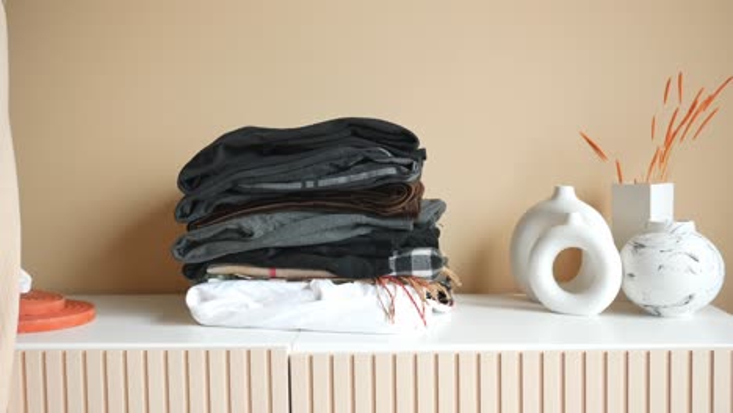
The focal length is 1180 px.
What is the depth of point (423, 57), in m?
1.834
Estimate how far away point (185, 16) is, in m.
1.834
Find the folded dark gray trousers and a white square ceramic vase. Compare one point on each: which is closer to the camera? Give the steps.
Folded dark gray trousers: pixel (288, 232), depth ≈ 155.3 cm
White square ceramic vase: pixel (639, 208), depth ≈ 173.0 cm
Compare the depths: 155.3 < 173.0
Closer to the camera: folded dark gray trousers
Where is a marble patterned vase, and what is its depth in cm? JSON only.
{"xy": [671, 269], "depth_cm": 156.6}
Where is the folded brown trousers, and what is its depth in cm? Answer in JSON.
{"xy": [331, 201], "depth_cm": 156.3}
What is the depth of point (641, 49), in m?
1.830
